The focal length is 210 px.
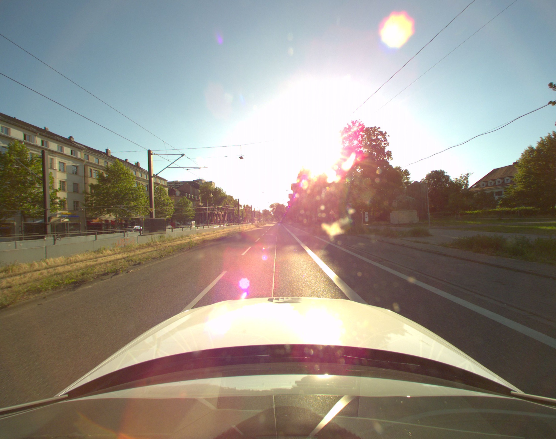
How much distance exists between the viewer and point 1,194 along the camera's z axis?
23.6 metres

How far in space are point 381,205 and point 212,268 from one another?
4385 centimetres

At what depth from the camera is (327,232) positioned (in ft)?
64.4

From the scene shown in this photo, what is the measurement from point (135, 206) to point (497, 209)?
77.9 meters

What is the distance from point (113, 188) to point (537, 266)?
53.7 m

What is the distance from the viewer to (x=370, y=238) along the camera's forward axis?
13.8 m

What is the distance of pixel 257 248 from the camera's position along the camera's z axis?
11367 mm

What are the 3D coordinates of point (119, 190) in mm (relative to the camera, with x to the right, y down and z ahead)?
(-30732, -5137, 39418)

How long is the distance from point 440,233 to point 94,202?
57.5m

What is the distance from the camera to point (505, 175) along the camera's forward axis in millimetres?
60195

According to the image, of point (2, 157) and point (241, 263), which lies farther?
point (2, 157)

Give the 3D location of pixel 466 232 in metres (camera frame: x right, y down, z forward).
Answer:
(12.21, 0.91, 13.74)

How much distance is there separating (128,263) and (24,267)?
11.8 feet

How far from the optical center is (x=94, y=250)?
10717 millimetres

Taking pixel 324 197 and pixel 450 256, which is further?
pixel 324 197

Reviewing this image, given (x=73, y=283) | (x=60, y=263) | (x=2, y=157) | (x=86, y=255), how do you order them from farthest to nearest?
(x=2, y=157), (x=86, y=255), (x=60, y=263), (x=73, y=283)

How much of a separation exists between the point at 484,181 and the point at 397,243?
78820 millimetres

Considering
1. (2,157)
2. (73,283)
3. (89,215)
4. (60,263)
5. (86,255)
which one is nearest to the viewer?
(73,283)

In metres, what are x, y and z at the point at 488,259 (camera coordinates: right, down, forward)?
(6.35, 1.25, 6.40)

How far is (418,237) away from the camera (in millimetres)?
12257

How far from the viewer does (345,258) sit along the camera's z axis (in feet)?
26.6

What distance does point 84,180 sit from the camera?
41600 mm

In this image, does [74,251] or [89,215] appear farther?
[89,215]
